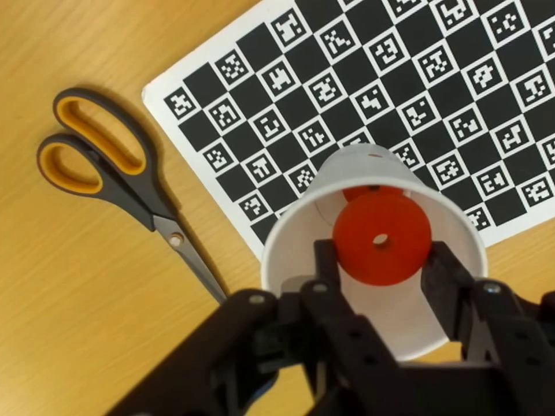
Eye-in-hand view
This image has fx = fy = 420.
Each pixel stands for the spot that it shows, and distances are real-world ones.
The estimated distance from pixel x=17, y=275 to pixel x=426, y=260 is 328 mm.
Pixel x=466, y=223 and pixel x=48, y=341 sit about 369 mm from each other.
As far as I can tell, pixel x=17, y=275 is 352 mm from the camera.
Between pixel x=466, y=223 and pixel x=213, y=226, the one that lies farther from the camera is pixel x=213, y=226.
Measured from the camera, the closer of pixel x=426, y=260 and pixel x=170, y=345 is pixel x=426, y=260.
